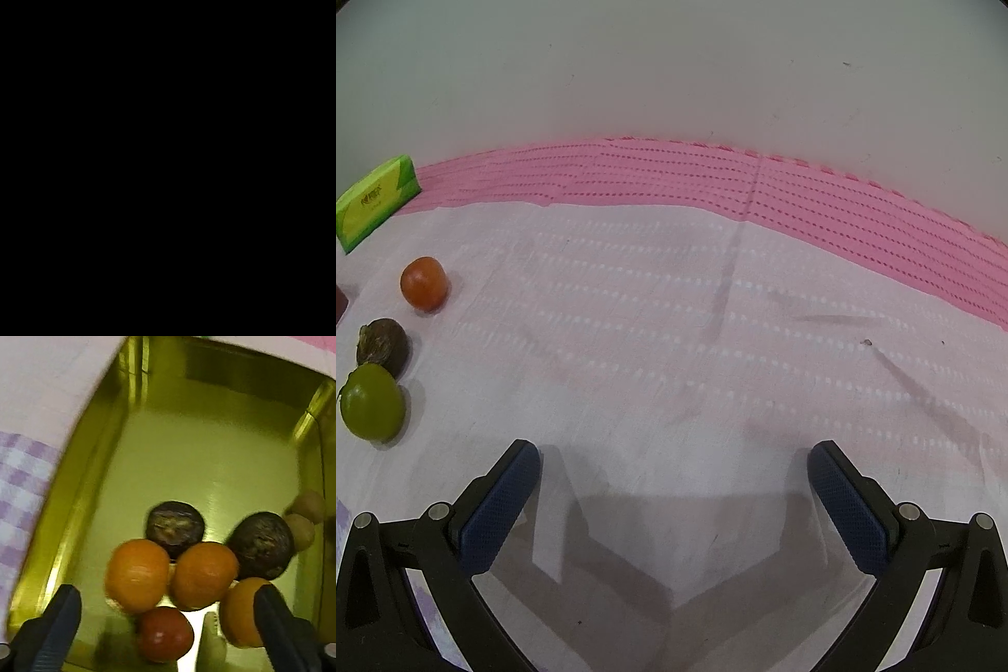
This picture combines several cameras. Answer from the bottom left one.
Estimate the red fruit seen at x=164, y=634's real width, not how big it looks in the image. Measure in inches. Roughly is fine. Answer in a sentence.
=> From the image, the width of the red fruit seen at x=164, y=634 is estimated at 1 inch.
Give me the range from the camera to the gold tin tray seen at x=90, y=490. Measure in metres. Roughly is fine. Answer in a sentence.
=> The z-distance from the camera to the gold tin tray seen at x=90, y=490 is 0.20 metres.
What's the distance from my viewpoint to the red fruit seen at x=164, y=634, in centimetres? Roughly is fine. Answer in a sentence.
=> The estimated depth of the red fruit seen at x=164, y=634 from the camera is 15 centimetres.
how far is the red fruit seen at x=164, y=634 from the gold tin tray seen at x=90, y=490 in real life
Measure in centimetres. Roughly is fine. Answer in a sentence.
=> Measured point to point, the gold tin tray seen at x=90, y=490 and the red fruit seen at x=164, y=634 are 11 centimetres apart.
